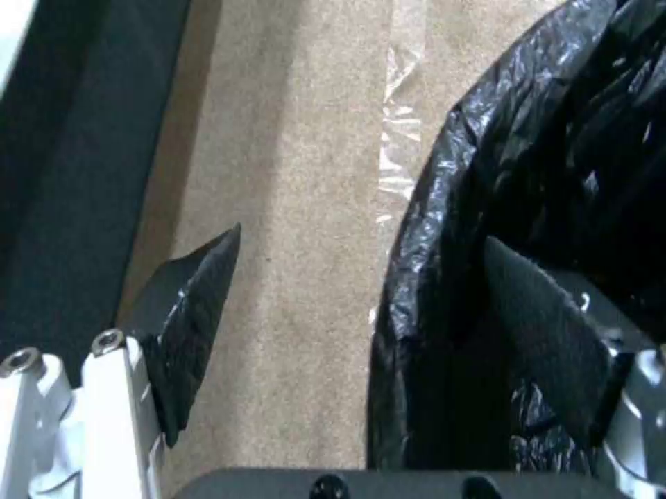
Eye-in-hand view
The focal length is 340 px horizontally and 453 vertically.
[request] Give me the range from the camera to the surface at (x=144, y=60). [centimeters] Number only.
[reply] 24.7
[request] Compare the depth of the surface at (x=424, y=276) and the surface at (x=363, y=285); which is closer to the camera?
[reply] surface at (x=424, y=276)
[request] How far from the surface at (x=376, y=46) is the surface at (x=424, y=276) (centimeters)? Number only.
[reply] 43.6
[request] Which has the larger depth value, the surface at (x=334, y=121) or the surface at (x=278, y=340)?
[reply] surface at (x=334, y=121)
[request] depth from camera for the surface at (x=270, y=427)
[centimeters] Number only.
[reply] 37.1
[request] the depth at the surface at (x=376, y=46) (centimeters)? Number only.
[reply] 48.1
